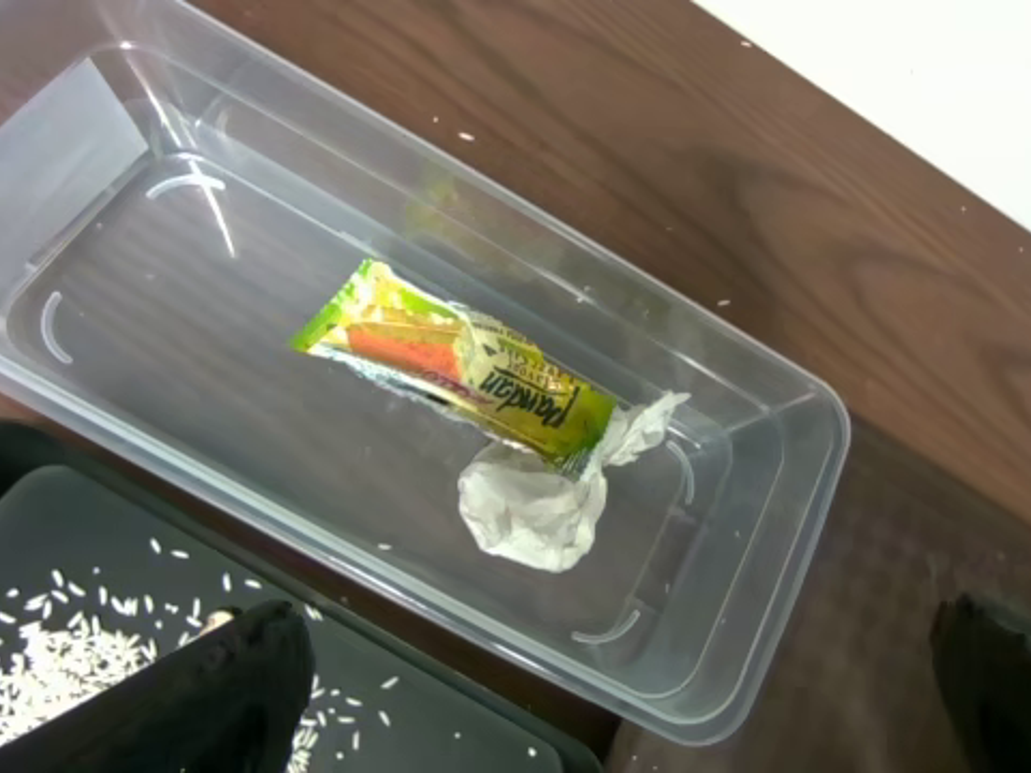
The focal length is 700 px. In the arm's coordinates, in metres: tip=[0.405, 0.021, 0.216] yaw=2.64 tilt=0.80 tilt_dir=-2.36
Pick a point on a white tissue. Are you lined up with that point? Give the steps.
White tissue: at (533, 512)
Spot straight below the gripper: (469, 614)
Gap right in the picture ≈ 0.021 m
Gap up in the picture ≈ 0.040 m
Picture right, in the arm's axes = (cos(yaw), sin(yaw)) = (cos(2.64), sin(2.64)) = (-0.877, 0.481)
Picture up, in the arm's axes = (-sin(yaw), cos(yaw)) = (-0.481, -0.877)
Move = gap right × picture right + gap up × picture up = 0.021 × (-0.877, 0.481) + 0.040 × (-0.481, -0.877) = (-0.038, -0.025) m
Goal = tip + move = (0.405, 0.021) + (-0.038, -0.025) = (0.367, -0.004) m
Distance to move = √((-0.038)² + (-0.025)²) = 0.045 m
Lined up (within 0.02 m)? 0.045 ≥ 0.02, so no
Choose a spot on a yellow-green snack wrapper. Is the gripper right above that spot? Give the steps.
Yellow-green snack wrapper: at (428, 346)
Spot straight below the gripper: (469, 614)
Gap right in the picture ≈ -0.026 m
Gap up in the picture ≈ 0.109 m
Picture right, in the arm's axes = (cos(yaw), sin(yaw)) = (cos(2.64), sin(2.64)) = (-0.877, 0.481)
Picture up, in the arm's axes = (-sin(yaw), cos(yaw)) = (-0.481, -0.877)
Move = gap right × picture right + gap up × picture up = -0.026 × (-0.877, 0.481) + 0.109 × (-0.481, -0.877) = (-0.030, -0.108) m
Goal = tip + move = (0.405, 0.021) + (-0.030, -0.108) = (0.375, -0.087) m
Distance to move = √((-0.030)² + (-0.108)²) = 0.112 m
Lined up (within 0.02 m)? 0.112 ≥ 0.02, so no
